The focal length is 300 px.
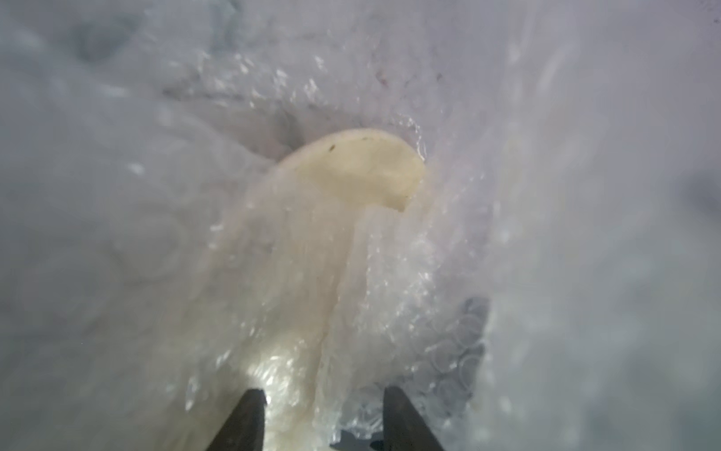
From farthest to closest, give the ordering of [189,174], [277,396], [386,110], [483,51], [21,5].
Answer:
[483,51] > [386,110] > [277,396] > [189,174] > [21,5]

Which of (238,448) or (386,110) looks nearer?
(238,448)

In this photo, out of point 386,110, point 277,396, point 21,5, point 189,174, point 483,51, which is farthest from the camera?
point 483,51

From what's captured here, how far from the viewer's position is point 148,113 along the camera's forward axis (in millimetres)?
61

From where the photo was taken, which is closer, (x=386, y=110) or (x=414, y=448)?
(x=414, y=448)

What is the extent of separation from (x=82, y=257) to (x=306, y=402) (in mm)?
81

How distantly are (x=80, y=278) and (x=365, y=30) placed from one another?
106mm

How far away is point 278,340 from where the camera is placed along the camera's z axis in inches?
3.65

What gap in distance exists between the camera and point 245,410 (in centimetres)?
7.7

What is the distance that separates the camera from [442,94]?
5.97 inches

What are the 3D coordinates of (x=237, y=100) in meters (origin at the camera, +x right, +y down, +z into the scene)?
(-0.032, -0.030, 0.075)

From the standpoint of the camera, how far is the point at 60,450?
55mm

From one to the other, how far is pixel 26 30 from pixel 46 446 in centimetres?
7.3

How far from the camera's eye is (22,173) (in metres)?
0.048

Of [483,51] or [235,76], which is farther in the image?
[483,51]

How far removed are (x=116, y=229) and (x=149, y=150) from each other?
1.7cm

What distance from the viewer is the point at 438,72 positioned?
145mm

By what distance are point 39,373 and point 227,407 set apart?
4.5 cm

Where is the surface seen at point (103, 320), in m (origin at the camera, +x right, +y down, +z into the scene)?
(-0.055, 0.019, 0.059)

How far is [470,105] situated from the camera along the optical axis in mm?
175

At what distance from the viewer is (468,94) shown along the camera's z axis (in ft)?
0.563

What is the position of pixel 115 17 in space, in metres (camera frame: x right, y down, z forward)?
(-0.048, -0.038, 0.055)
